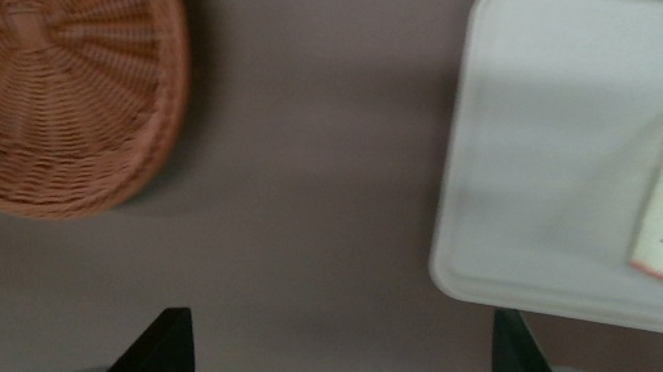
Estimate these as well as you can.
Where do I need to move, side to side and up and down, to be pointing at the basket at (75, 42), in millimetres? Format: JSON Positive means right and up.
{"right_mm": -229, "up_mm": 97}
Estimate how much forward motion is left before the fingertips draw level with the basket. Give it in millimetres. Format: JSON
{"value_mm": 254}
